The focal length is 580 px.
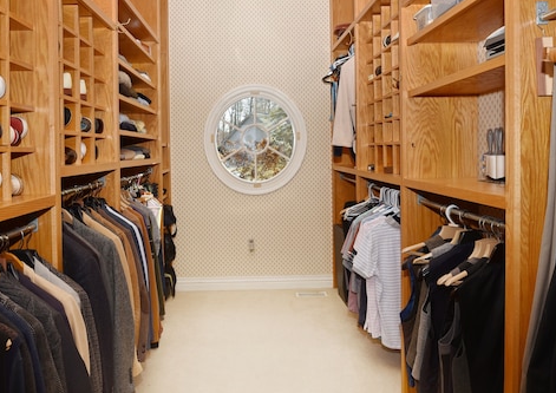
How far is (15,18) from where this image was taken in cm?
194

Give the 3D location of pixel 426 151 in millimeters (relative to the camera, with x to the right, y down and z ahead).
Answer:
(713, -215, 2747)

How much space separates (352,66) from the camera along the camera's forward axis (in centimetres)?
401

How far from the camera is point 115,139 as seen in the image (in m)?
3.00

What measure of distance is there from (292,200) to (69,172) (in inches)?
116

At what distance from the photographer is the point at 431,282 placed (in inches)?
84.4

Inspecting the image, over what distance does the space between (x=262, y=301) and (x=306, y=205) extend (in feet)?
3.17

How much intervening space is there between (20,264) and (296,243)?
3411 mm

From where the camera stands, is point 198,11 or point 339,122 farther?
point 198,11

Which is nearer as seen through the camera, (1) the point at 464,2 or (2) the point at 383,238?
(1) the point at 464,2

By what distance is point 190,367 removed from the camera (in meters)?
3.23

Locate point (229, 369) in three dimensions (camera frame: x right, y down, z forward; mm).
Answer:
(-267, 959, 3193)

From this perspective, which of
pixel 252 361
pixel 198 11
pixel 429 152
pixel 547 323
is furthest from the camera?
pixel 198 11

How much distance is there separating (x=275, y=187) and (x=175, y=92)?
1.20 meters

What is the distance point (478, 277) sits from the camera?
1.83 m

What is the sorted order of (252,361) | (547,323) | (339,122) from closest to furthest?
(547,323) < (252,361) < (339,122)

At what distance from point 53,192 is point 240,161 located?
3038mm

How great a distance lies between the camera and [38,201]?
6.53ft

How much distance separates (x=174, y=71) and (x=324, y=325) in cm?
254

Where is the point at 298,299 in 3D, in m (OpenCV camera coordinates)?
(0.16, 0.84, 4.72)

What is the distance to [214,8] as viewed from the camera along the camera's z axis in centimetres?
497

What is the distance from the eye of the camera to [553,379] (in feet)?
4.47

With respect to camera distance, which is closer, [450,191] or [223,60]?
[450,191]
